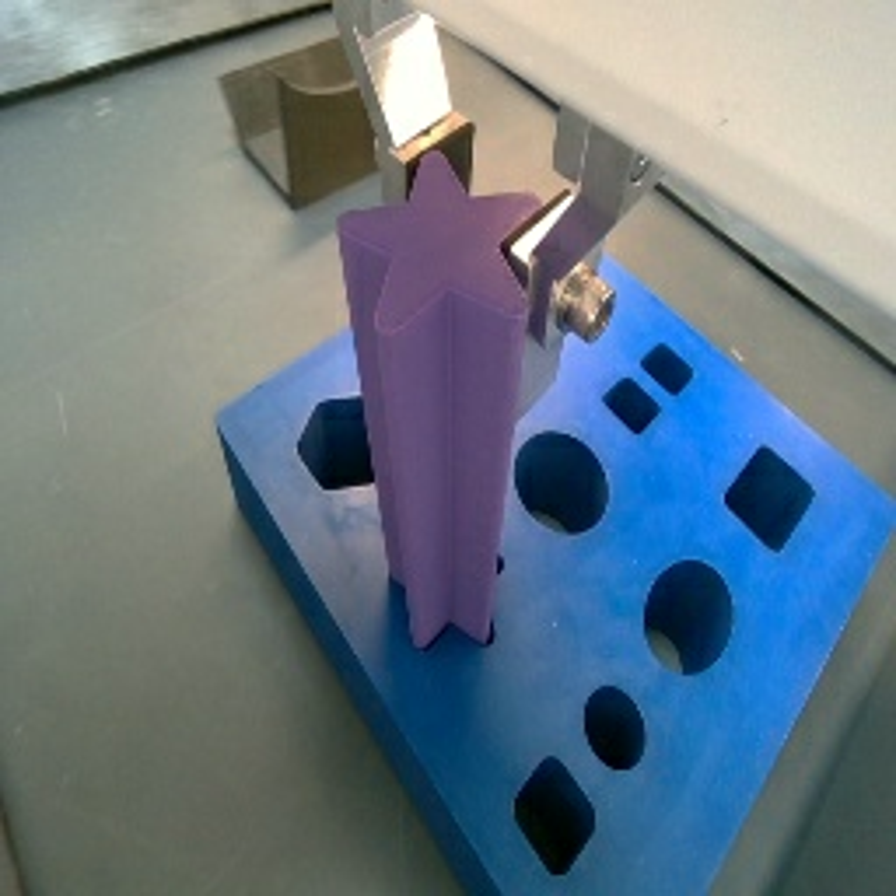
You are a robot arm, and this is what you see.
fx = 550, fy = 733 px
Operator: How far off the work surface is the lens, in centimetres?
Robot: 24.2 cm
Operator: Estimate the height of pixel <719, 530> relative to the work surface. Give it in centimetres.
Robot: 5.9 cm
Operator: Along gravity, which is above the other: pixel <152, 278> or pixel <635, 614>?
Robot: pixel <635, 614>
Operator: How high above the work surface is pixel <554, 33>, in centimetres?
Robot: 21.1 cm
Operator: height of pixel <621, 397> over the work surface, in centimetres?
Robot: 4.4 cm
